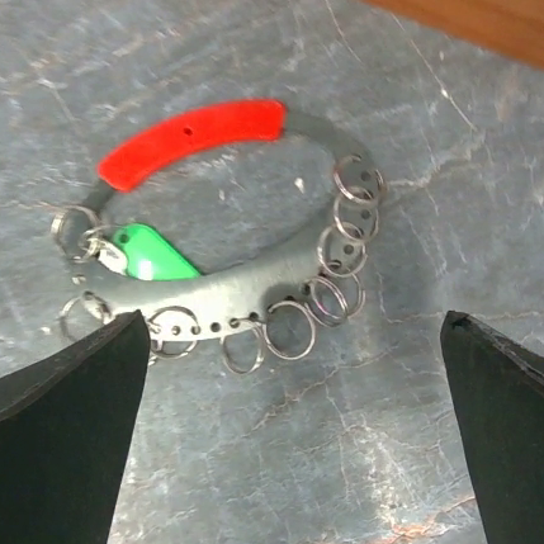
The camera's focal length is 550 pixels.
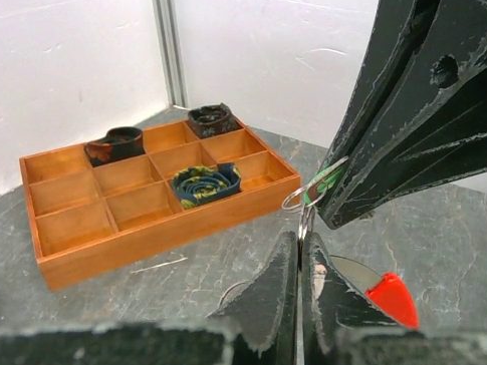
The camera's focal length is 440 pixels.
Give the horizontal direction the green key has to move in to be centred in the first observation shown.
Right.

